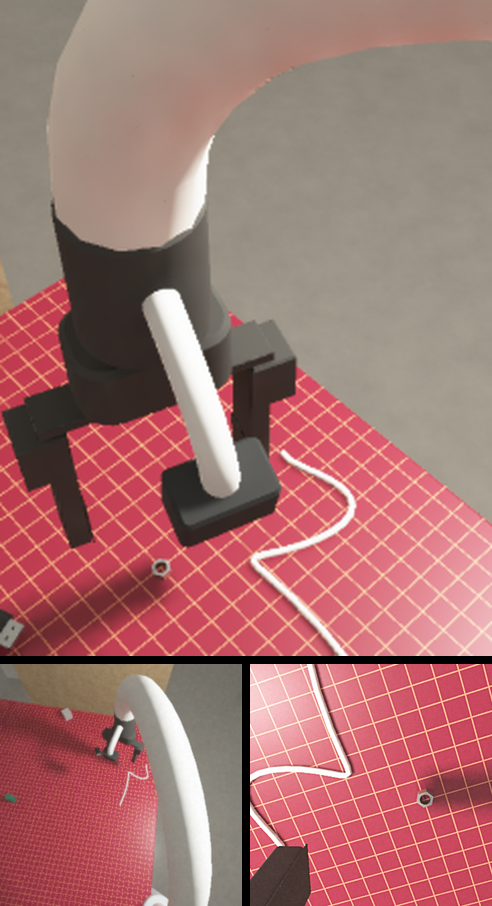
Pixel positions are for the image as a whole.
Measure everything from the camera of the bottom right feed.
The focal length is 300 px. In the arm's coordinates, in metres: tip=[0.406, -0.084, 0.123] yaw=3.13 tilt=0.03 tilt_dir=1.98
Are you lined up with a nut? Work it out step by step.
Nut: pixel (427, 802)
Going straight down, the gripper lands at: (412, 789)
Offset right in the picture ~ 0.009 m
Offset up in the picture ~ -0.008 m
Picture right, in the arm's axes = (cos(yaw), sin(yaw)) = (cos(3.13), sin(3.13)) = (-1.000, 0.012)
Picture up, in the arm's axes = (-sin(yaw), cos(yaw)) = (-0.012, -1.000)
Move = offset right * picture right + offset up * picture up = 0.009 * (-1.000, 0.012) + (-0.008) * (-0.012, -1.000) = (-0.009, 0.008) m
Target = tip + move = (0.406, -0.084) + (-0.009, 0.008) = (0.397, -0.076) m
Length of the move = sqrt((-0.009)**2 + 0.008**2) = 0.012 m
Lined up (within 0.02 m)? 0.012 < 0.02, so yes
